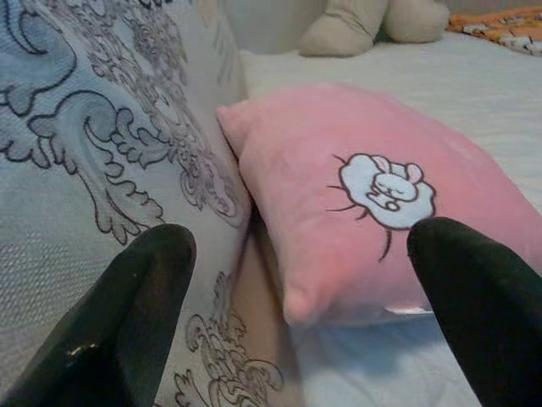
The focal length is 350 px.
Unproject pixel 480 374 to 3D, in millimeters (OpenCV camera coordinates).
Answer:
(44, 36, 72)

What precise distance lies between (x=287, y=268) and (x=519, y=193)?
0.214 meters

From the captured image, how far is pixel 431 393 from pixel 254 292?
16.6cm

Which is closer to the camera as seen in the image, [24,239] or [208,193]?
[24,239]

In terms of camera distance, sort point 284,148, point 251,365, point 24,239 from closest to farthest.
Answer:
point 24,239
point 251,365
point 284,148

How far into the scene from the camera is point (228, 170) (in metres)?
0.362

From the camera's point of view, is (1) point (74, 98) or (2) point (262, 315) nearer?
(1) point (74, 98)

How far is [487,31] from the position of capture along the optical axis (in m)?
1.091

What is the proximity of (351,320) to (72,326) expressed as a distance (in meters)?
0.203

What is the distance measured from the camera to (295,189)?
10.89 inches

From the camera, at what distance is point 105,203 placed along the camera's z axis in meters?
0.151

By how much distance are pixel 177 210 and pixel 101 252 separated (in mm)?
77

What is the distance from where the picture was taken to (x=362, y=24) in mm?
1032

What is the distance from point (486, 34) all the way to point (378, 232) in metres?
1.164

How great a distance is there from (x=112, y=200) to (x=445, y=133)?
31.0 cm

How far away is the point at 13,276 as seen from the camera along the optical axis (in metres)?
0.101

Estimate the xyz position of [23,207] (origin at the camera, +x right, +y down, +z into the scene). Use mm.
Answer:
(-81, 1, 111)

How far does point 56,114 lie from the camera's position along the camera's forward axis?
0.463ft

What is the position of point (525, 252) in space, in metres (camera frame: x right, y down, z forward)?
(0.187, 0.036, 0.253)

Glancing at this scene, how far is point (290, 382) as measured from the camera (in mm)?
270

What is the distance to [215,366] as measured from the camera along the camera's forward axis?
0.194 meters

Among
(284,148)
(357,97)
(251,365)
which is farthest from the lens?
(357,97)

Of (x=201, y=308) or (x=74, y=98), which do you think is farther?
(x=201, y=308)
